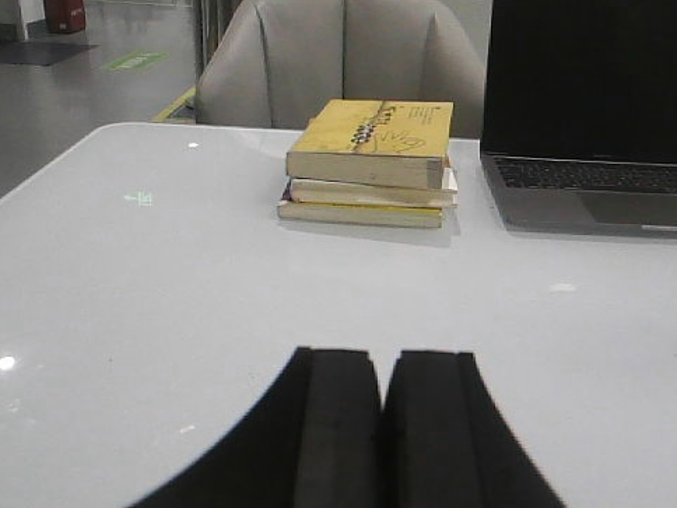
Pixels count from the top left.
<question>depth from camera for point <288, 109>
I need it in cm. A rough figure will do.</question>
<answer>About 115 centimeters.</answer>
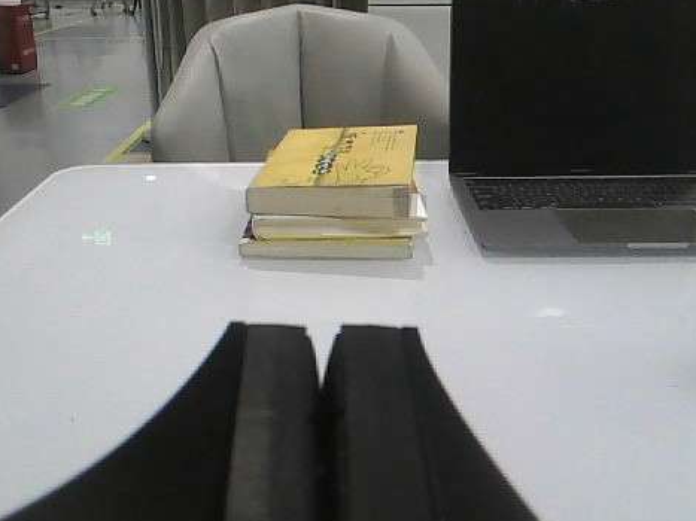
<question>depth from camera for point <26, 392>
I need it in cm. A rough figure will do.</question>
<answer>About 46 centimeters.</answer>
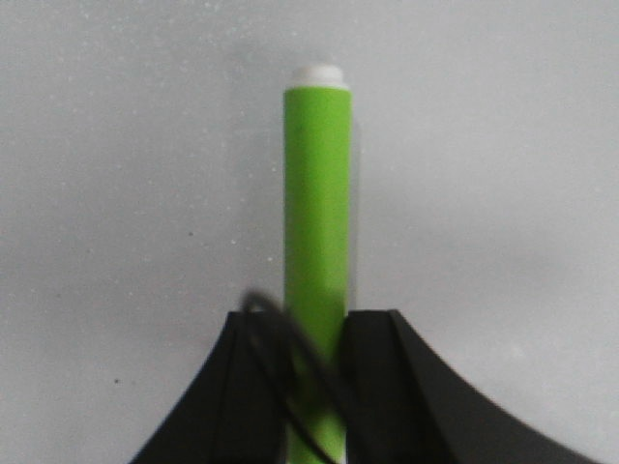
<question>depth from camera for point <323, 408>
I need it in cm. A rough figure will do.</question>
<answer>About 11 centimeters.</answer>
